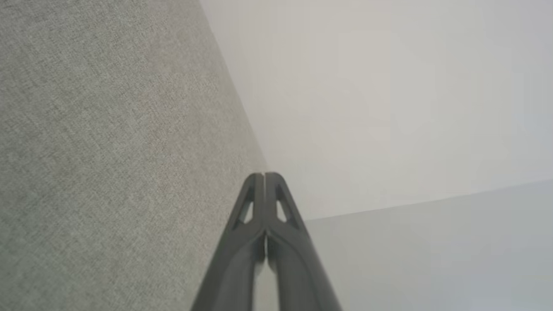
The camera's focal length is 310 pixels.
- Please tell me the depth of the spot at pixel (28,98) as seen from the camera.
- Roughly 5.6 inches from the viewpoint.
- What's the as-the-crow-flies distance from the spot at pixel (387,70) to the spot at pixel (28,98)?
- I get 22.1 inches.
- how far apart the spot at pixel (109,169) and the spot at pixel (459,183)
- Somewhere around 29.2 inches.
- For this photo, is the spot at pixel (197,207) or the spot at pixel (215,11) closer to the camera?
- The spot at pixel (197,207).
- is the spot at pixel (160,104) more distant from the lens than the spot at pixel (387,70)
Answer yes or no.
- no
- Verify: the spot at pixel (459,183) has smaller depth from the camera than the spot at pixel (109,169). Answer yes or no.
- no
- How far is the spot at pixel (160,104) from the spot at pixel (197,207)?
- Roughly 3.5 inches in a straight line.
